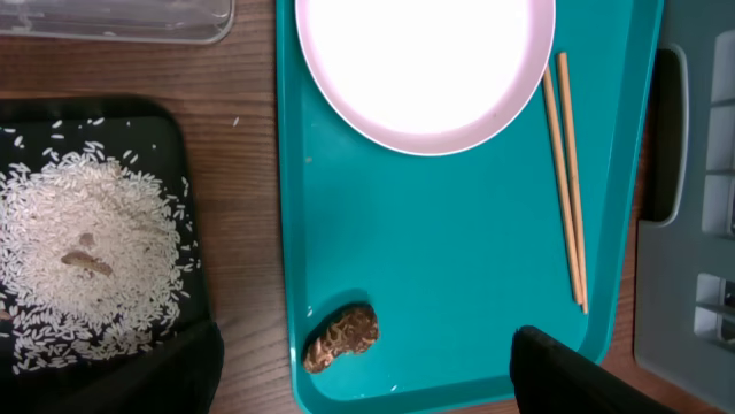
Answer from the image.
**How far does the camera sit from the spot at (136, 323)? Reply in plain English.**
It's about 265 millimeters away.

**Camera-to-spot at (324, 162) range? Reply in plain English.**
278 millimeters from the camera.

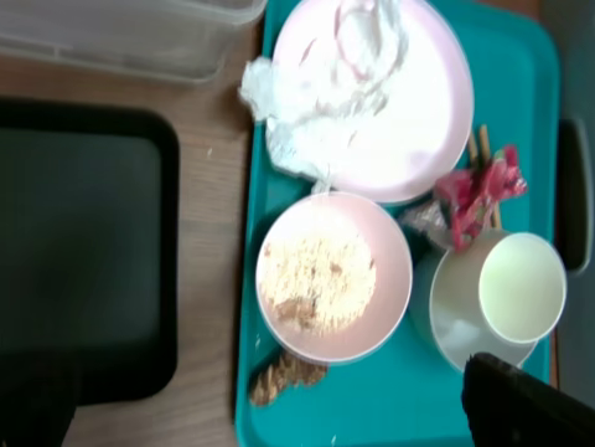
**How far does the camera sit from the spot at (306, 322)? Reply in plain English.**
It's about 309 millimeters away.

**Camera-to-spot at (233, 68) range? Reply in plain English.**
316 millimeters from the camera.

